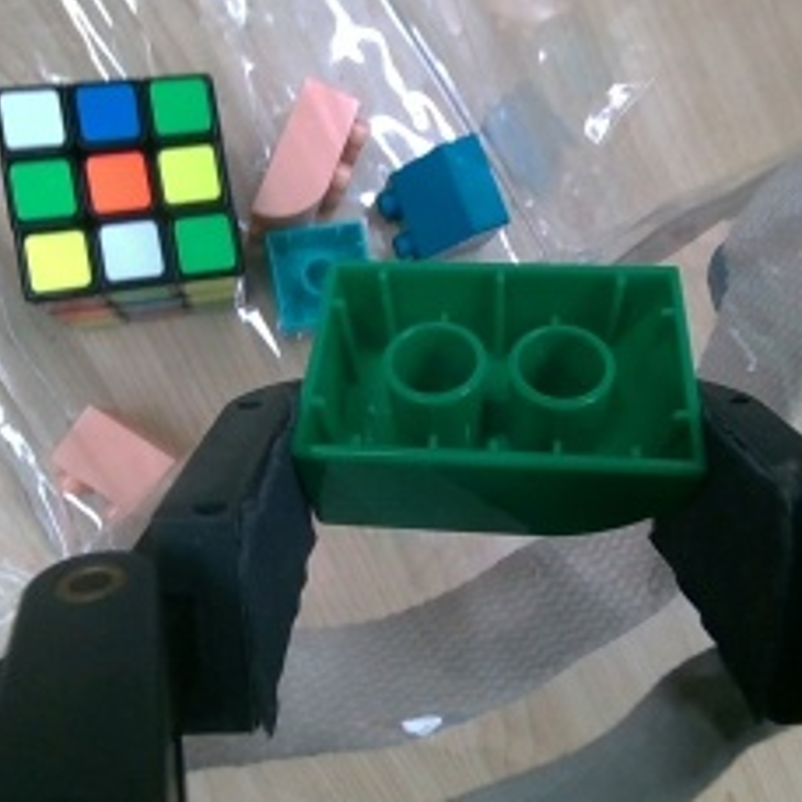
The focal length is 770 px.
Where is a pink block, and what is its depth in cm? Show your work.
Position in the image: (323, 138)
Edge pixels: (289, 223), (341, 93)
Size in pixels = sqrt((341 - 289)^2 + (223 - 93)^2) = 140 px
Actual size ≈ 4.5 cm
Depth = focal length * actual size / size in pixels = 770 * 4.5 / 140 = 24.8 cm
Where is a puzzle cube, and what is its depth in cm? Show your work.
Position in the image: (110, 145)
Edge pixels: (12, 213), (226, 178)
Size in pixels = sqrt((226 - 12)^2 + (213 - 178)^2) = 217 px
Actual size ≈ 5.4 cm
Depth = focal length * actual size / size in pixels = 770 * 5.4 / 217 = 19.2 cm
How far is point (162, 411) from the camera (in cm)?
25.2
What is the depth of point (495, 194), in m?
0.249
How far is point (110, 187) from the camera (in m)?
0.197
